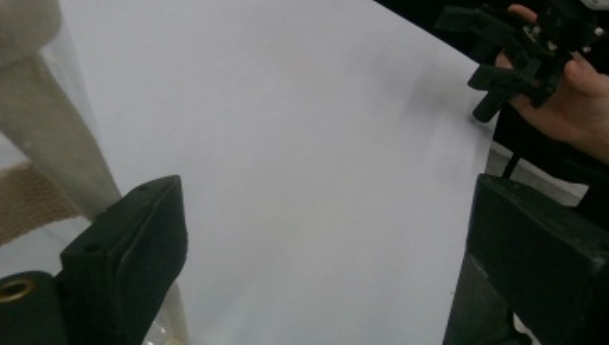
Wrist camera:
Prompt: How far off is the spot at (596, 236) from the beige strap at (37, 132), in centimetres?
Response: It's about 10 centimetres.

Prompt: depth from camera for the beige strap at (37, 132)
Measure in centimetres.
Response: Its depth is about 5 centimetres.

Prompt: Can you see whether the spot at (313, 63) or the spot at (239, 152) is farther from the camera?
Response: I think the spot at (313, 63).

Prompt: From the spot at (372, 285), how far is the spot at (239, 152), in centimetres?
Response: I get 15 centimetres.

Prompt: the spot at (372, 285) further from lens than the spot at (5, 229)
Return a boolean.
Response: true

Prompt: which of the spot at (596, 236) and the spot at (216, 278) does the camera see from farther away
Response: That would be the spot at (216, 278).

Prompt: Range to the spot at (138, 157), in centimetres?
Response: Close to 28 centimetres.

